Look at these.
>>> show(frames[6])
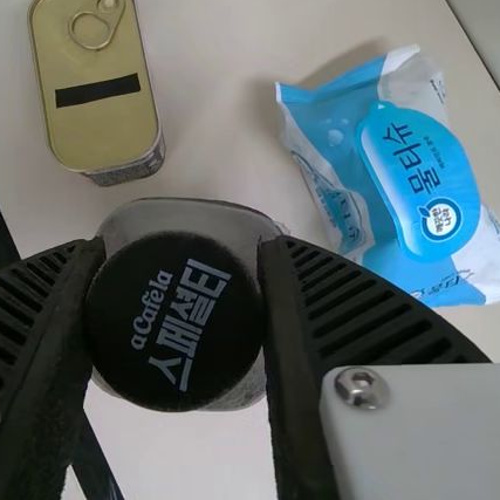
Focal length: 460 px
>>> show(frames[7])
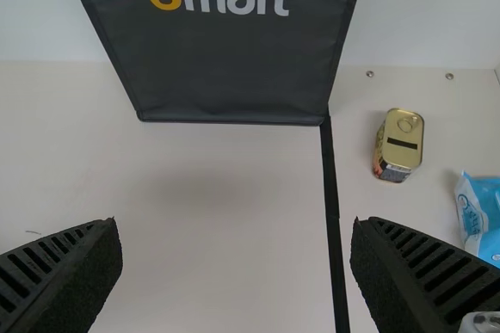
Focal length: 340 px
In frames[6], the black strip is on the left.
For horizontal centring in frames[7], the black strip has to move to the left.
